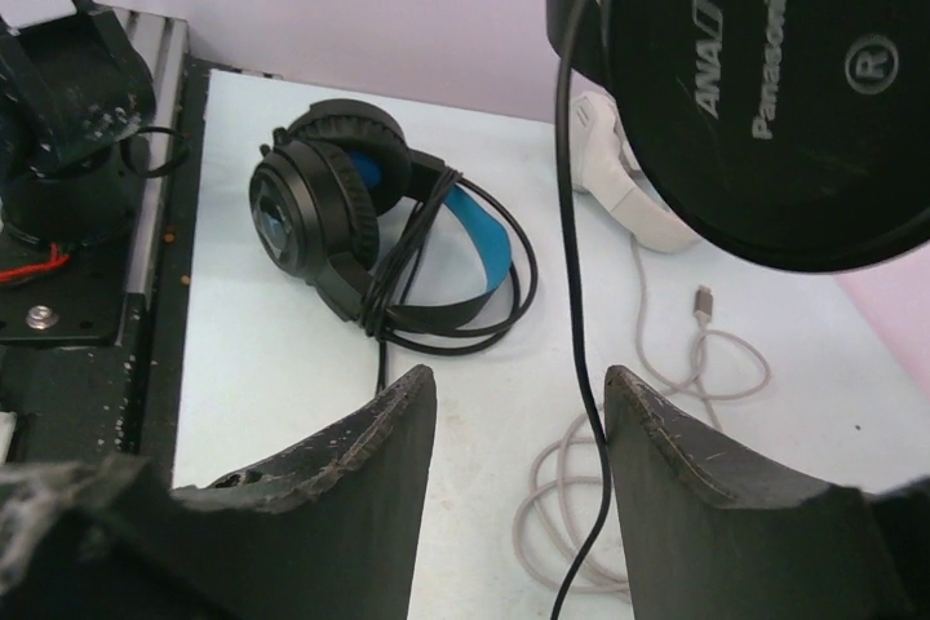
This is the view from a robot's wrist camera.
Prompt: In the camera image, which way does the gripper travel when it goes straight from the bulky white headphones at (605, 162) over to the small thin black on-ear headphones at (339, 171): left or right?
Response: left

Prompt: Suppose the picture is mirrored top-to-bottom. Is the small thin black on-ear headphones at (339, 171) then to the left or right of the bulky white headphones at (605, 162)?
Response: left

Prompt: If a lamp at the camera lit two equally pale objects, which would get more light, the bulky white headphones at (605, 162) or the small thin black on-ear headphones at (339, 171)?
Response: the small thin black on-ear headphones

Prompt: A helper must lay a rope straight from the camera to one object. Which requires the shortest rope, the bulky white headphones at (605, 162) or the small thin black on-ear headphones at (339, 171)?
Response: the small thin black on-ear headphones

